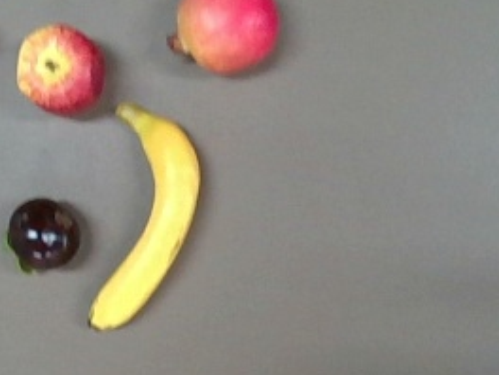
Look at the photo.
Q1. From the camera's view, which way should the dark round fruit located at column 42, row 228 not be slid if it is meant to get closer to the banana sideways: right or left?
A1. left

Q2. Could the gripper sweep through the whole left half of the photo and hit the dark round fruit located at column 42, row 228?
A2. yes

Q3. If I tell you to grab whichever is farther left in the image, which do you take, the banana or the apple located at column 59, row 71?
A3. the apple

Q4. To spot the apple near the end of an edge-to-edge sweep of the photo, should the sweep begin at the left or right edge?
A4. right

